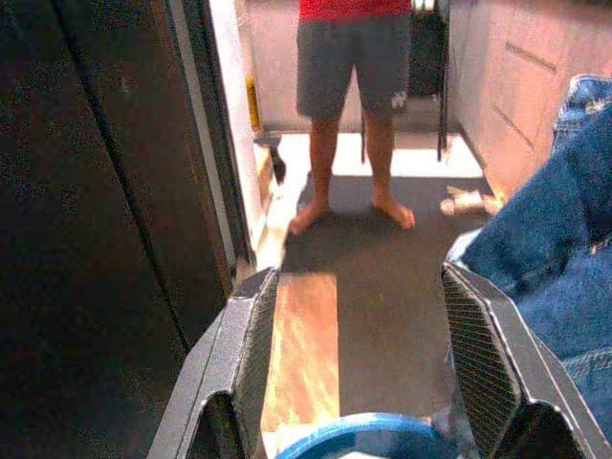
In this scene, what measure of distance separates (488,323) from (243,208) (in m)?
1.117

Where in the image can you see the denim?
(555, 250)

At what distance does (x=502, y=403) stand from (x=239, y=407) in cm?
4.9

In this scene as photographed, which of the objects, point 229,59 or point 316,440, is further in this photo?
point 229,59

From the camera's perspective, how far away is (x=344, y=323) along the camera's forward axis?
43.09 inches

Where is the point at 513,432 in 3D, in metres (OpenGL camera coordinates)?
(0.037, -0.038, -0.071)

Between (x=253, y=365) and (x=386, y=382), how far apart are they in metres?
0.961

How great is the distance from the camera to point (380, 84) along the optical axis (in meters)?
1.216

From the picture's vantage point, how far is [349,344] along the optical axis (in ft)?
3.404

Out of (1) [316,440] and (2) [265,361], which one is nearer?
(2) [265,361]

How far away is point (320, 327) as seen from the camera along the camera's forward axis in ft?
3.562

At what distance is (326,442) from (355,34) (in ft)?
3.460

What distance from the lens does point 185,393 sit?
7.0cm

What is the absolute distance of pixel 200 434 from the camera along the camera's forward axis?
65 mm

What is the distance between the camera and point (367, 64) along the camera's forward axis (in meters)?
1.181

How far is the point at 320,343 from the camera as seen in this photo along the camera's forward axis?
1044 mm

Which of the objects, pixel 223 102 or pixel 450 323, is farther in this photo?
pixel 223 102

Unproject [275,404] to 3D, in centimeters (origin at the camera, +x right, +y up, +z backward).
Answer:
(-8.3, -42.3, -92.2)
